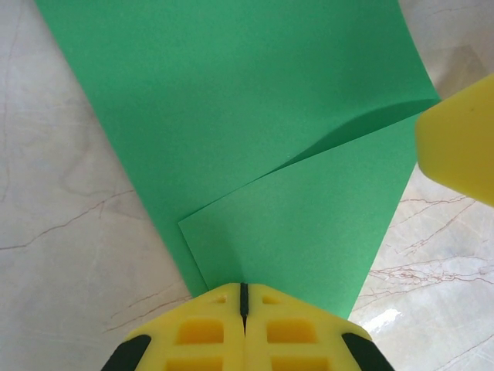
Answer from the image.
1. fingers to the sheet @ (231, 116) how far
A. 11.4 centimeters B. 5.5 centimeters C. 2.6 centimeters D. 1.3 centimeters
B.
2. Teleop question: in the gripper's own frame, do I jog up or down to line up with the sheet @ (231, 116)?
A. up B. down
A.
